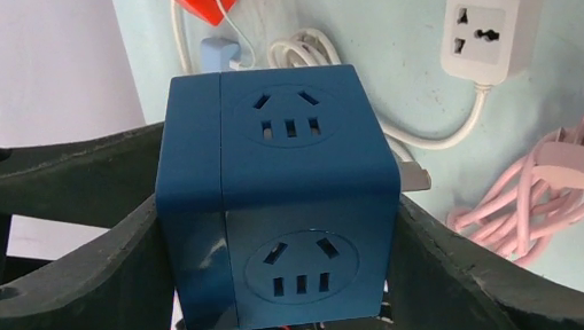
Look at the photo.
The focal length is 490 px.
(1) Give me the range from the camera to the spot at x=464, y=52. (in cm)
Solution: The depth is 32.5 cm.
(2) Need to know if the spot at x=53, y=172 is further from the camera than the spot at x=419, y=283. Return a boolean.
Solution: true
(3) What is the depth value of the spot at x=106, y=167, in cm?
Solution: The camera is 19.2 cm from the spot at x=106, y=167.
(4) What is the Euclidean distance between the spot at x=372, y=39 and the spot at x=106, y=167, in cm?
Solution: The distance is about 28.5 cm.
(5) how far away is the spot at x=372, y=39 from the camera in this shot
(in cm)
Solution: Looks like 41.6 cm.
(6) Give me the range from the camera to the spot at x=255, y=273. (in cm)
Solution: Close to 13.1 cm.
